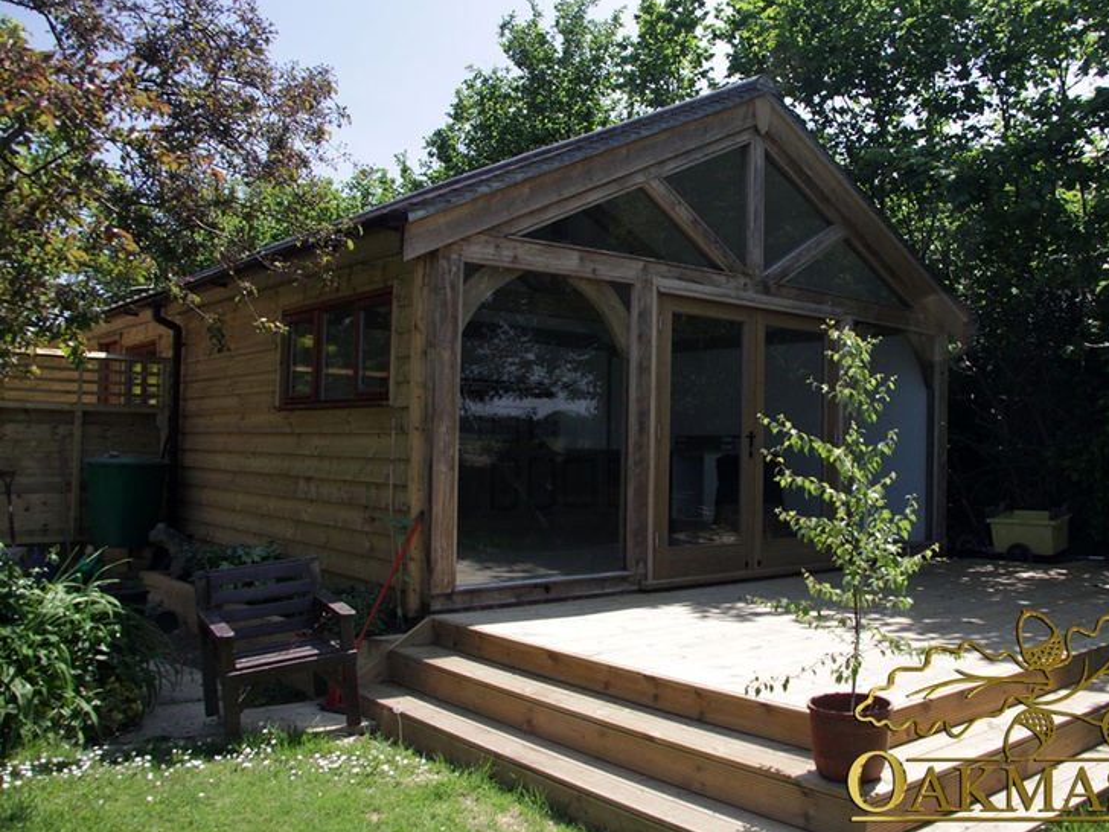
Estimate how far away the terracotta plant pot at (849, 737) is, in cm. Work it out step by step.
Edge pixels: (842, 692), (842, 783)
Actual size ≈ 31.5 cm
Size in pixels = 783 - 692 = 91 px
Focal length ≈ 970 px
Depth = focal length * actual size / size in pixels = 970 * 31.5 / 91 = 335.8 cm
